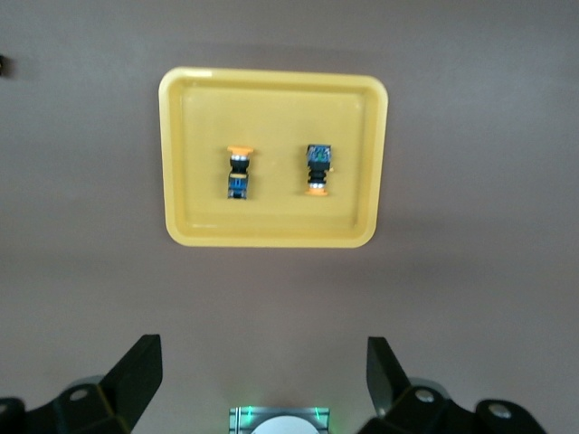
How far is pixel 174,187 from where the picture was taken, in metres? Digits only.
Answer:
0.535
closer one? pixel 350,167 / pixel 21,416
Answer:
pixel 21,416
What's the distance from my viewpoint to pixel 231,31, in metres? Digits only.
Answer:
0.506
Estimate the camera's range to pixel 505,272. (in metres) Digits only.
Answer:
0.634
Distance of pixel 92,247 from the lens, in metres? Digits only.
Answer:
0.574
Distance of pixel 101,273 from the lens, in metres? Digits only.
Answer:
0.587
Estimate the distance that separates pixel 231,31 and pixel 92,247. (in metres) Digits only.
Answer:
0.406
